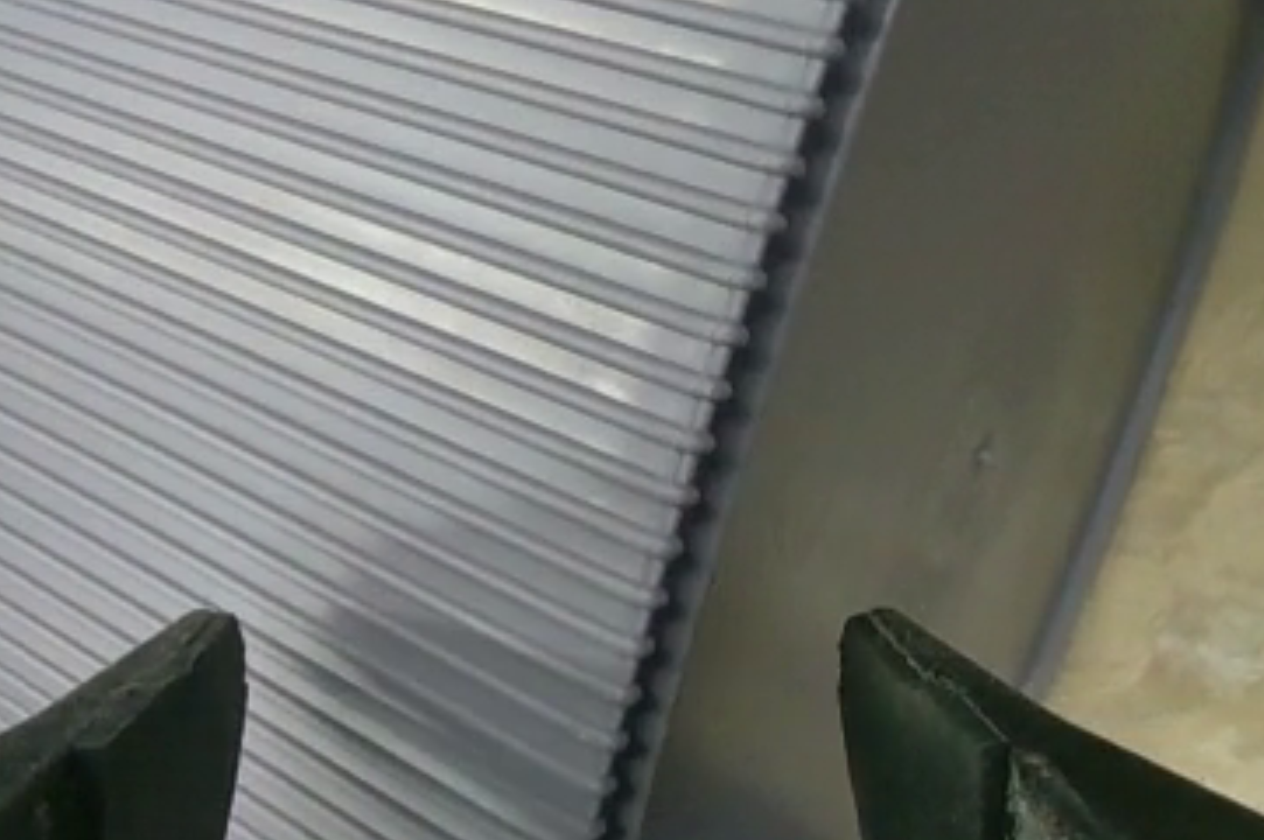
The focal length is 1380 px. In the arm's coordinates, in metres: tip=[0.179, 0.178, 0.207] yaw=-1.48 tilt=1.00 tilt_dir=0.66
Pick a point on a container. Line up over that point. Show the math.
Container: at (218, 92)
Spot straight below the gripper: (541, 636)
Error right in the picture ≈ -0.041 m
Error up in the picture ≈ 0.061 m
Picture right, in the arm's axes = (cos(yaw), sin(yaw)) = (cos(-1.48), sin(-1.48)) = (0.091, -0.996)
Picture up, in the arm's axes = (-sin(yaw), cos(yaw)) = (0.996, 0.091)
Move = error right * picture right + error up * picture up = -0.041 * (0.091, -0.996) + 0.061 * (0.996, 0.091) = (0.057, 0.046) m
Target = tip + move = (0.179, 0.178) + (0.057, 0.046) = (0.236, 0.224) m
Distance to move = sqrt(0.057^2 + 0.046^2) = 0.073 m
Lined up before moving (within 0.02 m)? 0.073 >= 0.02, so no
